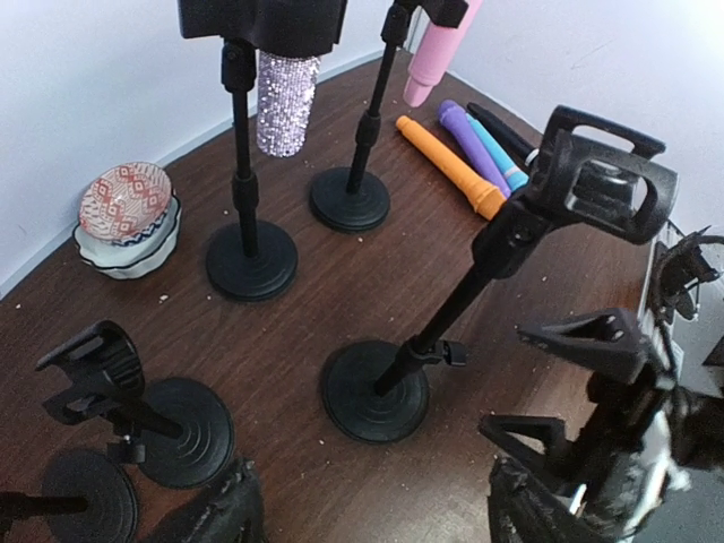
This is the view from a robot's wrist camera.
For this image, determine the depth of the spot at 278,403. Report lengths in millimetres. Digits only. 366
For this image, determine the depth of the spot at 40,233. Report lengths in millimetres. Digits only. 376
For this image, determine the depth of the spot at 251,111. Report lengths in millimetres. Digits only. 576
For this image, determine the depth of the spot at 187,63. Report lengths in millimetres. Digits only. 423
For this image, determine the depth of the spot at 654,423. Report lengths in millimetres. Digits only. 185
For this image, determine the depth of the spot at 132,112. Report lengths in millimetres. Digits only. 405
